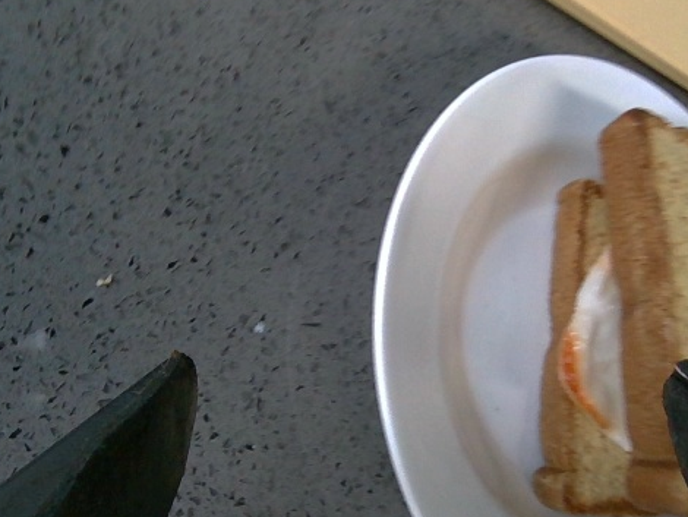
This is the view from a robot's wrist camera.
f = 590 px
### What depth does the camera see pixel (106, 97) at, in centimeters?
16.1 cm

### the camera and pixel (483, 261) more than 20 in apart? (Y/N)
N

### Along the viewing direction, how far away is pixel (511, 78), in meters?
0.184 m

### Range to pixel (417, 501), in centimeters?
14.4 cm

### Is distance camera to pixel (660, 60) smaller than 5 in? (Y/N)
N

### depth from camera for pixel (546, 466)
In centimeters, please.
19.0 cm

